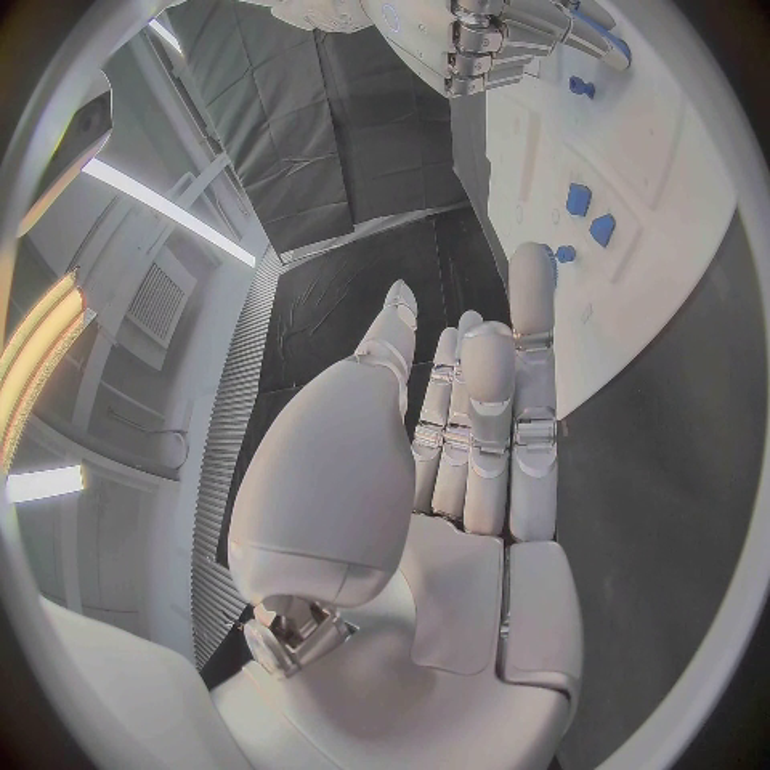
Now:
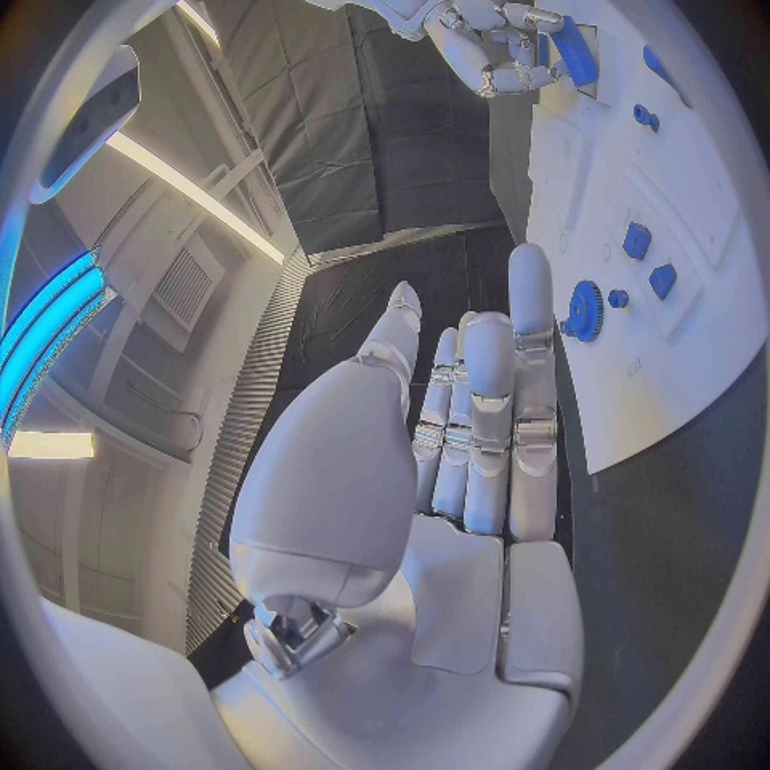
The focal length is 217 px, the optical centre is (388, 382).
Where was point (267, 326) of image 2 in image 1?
[243, 331]
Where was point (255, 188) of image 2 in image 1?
[222, 192]
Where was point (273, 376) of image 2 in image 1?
[254, 379]
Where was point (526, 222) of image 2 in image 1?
[487, 200]
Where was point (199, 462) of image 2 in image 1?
[188, 478]
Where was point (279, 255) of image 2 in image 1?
[251, 258]
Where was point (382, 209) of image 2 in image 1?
[351, 200]
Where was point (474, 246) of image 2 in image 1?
[443, 228]
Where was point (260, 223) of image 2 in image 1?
[229, 228]
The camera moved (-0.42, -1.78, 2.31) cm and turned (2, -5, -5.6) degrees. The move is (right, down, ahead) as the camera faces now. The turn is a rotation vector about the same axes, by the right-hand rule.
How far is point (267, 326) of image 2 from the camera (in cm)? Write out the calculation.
In image 1: (243, 331)
Lens distortion: too large to triangulate
Depth ≈ 160.9 cm
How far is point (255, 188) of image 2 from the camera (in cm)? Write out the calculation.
In image 1: (222, 192)
Lens distortion: too large to triangulate
Depth ≈ 211.2 cm
